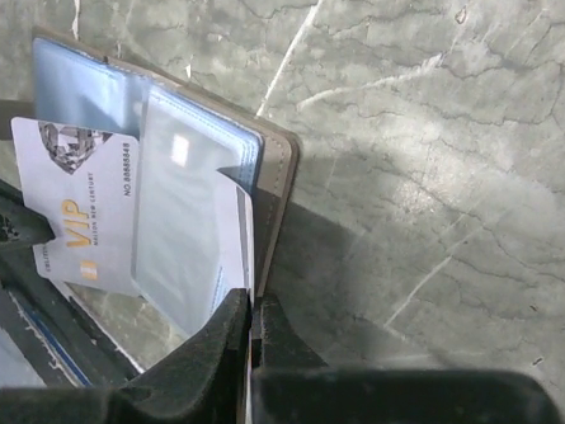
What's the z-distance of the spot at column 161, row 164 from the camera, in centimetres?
About 19.2 cm.
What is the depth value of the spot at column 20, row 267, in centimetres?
It's roughly 36.3 cm from the lens.
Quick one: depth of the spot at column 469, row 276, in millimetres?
I'd say 129 mm.
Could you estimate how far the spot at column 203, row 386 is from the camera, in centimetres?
About 7.6 cm.
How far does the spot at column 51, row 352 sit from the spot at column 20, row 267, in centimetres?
That's roughly 6.7 cm.
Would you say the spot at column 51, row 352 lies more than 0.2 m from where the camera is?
Yep
